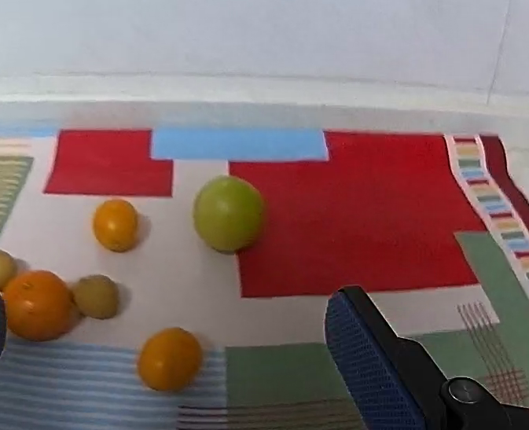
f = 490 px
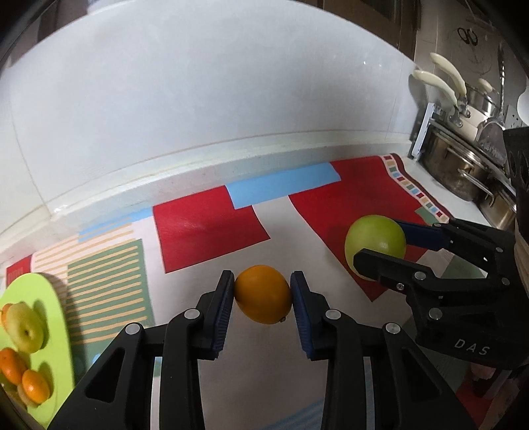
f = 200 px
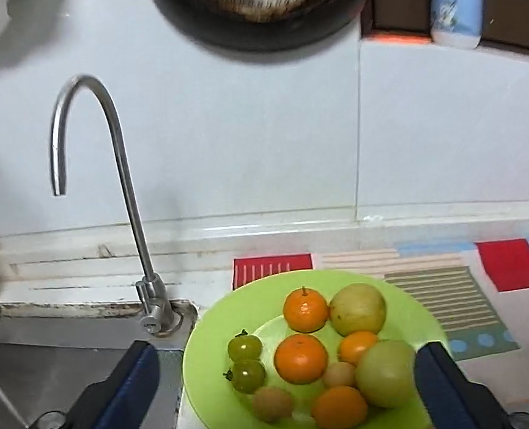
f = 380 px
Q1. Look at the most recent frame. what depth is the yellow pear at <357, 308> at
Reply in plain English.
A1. Looks like 11.5 inches.

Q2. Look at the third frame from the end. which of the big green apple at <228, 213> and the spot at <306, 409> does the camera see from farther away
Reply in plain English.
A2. the big green apple at <228, 213>

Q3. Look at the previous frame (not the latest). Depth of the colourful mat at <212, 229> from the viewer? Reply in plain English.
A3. Around 7.8 inches.

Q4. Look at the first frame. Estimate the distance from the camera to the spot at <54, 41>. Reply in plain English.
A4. Its depth is about 15.1 inches.

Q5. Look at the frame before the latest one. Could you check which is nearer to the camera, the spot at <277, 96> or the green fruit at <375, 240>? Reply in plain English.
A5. Going with the green fruit at <375, 240>.

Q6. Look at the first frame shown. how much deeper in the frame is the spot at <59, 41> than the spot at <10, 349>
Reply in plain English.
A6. I'd say 5.6 inches.

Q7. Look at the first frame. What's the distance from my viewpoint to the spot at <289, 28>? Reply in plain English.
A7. About 16.2 inches.

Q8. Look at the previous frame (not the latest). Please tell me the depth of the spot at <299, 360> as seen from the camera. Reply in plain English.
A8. Its depth is about 4.7 inches.

